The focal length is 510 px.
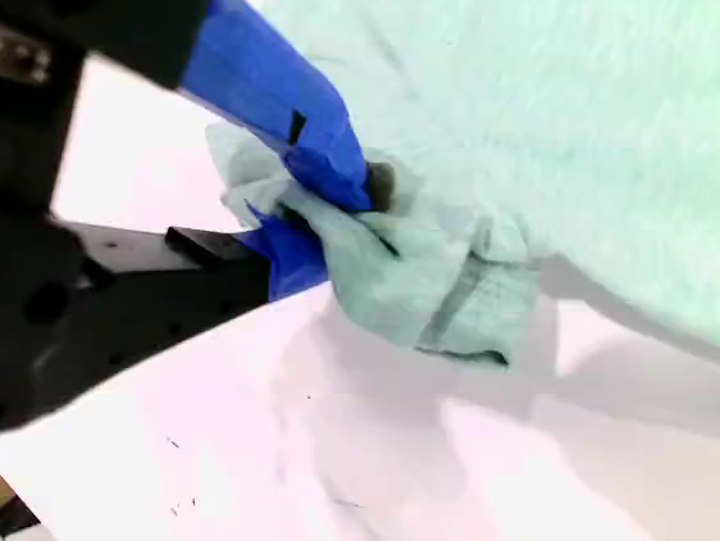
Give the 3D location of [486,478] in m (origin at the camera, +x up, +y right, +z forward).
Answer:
(-0.051, 0.031, 0.120)

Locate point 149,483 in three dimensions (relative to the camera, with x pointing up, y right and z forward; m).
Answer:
(-0.087, -0.086, 0.207)

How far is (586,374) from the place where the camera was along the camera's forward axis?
0.105 meters

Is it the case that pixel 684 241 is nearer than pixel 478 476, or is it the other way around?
pixel 684 241

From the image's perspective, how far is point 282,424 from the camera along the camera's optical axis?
0.160 meters

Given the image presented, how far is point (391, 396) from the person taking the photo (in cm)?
13.5

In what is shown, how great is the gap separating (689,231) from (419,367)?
6.8 centimetres

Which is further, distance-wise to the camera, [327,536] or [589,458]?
[327,536]

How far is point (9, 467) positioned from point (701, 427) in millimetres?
327

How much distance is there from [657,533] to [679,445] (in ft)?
0.065

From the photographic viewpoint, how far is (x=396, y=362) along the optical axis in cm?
13.3

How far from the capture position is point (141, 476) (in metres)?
0.209

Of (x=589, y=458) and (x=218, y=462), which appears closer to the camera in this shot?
(x=589, y=458)

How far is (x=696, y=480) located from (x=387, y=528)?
0.262 feet

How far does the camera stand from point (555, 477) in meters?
0.110

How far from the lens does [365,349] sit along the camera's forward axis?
13.8 cm

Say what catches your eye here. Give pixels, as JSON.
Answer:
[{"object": "tshirt", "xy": [584, 117]}]

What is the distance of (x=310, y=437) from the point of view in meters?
0.153
